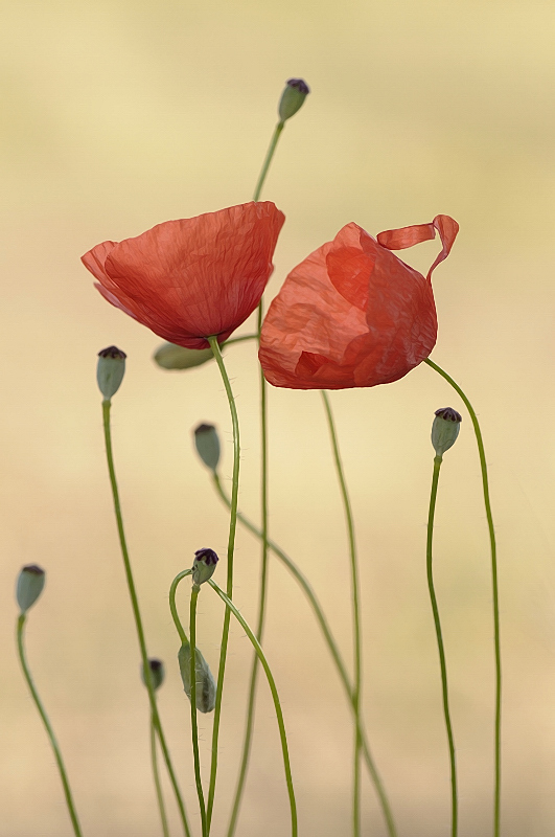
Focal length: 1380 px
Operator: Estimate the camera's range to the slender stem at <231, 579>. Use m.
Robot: 0.402 m
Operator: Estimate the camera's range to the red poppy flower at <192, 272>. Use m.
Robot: 0.404 m
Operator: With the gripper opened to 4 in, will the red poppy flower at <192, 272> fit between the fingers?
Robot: Yes
